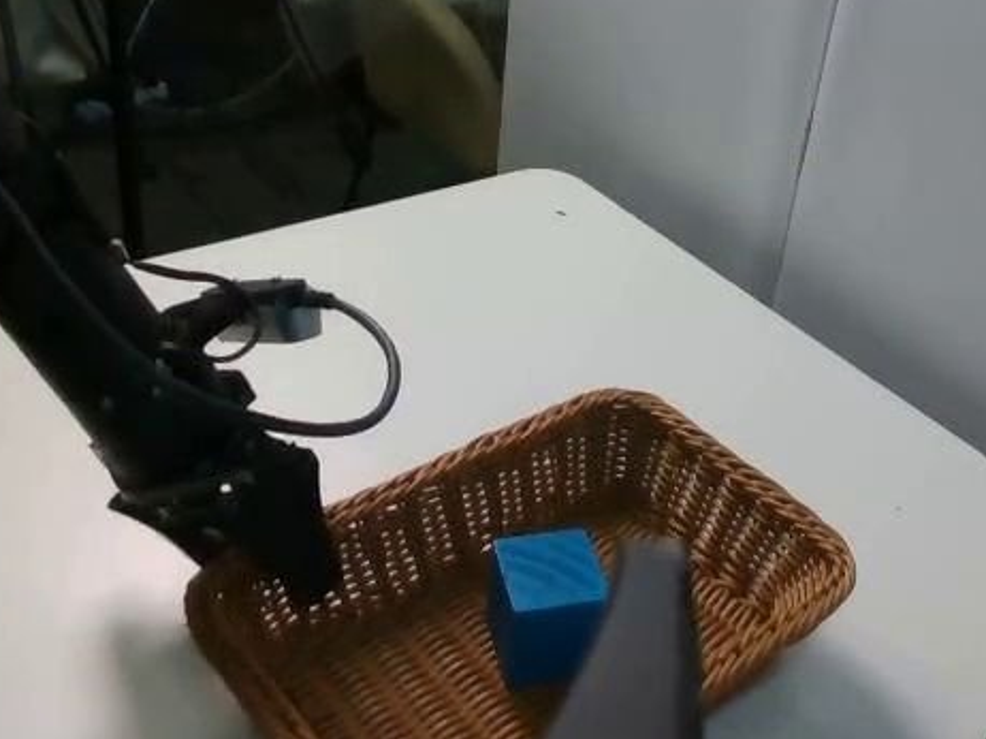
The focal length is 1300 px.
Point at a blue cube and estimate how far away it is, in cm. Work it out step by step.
Position in the image: (547, 594)
Endpoints: (536, 535), (560, 682)
Size in pixels = √((560 - 536)² + (682 - 535)²) = 149 px
Physical size ≈ 7.2 cm
Distance from the camera = focal length · physical size / size in pixels = 1300 · 7.2 / 149 = 62.8 cm
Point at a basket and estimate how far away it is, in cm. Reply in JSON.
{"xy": [380, 669], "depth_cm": 64.2}
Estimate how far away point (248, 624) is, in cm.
62.3
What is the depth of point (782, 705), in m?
0.663
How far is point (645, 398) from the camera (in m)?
0.764
